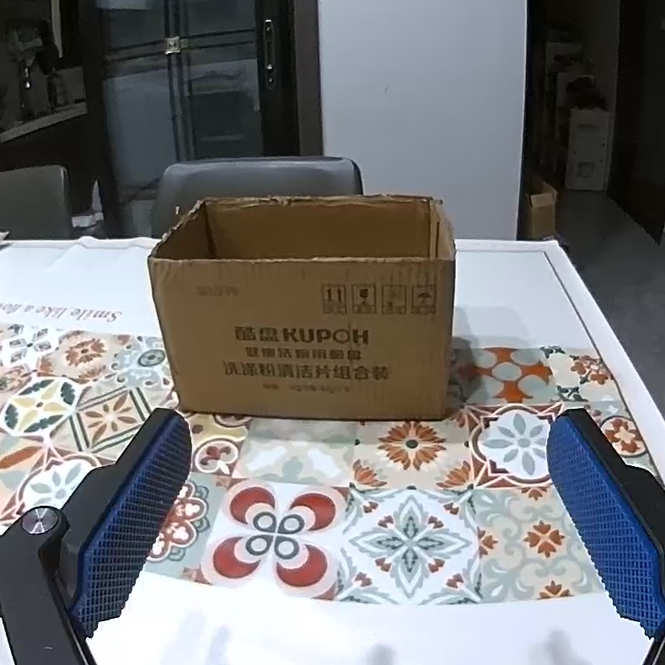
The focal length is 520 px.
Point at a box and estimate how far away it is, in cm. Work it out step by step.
Location: (312, 304)
Edges: (156, 307), (453, 307)
Size in the image = 453 - 156 = 297 px
True size: about 22.9 cm
Distance from the camera = focal length * true size / size in the image = 520 * 22.9 / 297 = 40.1 cm
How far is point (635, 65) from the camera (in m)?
2.86
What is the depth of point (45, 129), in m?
2.19
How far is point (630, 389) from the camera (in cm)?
44.1
